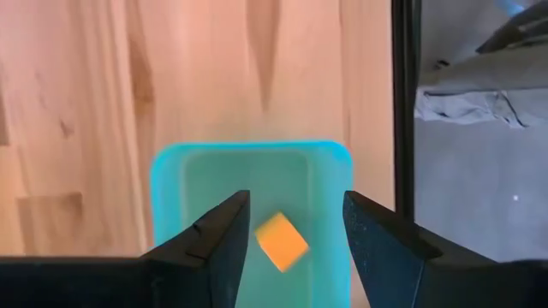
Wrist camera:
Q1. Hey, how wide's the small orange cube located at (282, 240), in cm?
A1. roughly 4 cm

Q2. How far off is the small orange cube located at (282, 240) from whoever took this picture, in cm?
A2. roughly 22 cm

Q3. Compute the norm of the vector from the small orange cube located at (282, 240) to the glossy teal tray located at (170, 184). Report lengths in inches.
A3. roughly 4 in

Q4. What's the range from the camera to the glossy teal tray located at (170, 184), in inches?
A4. roughly 9 in

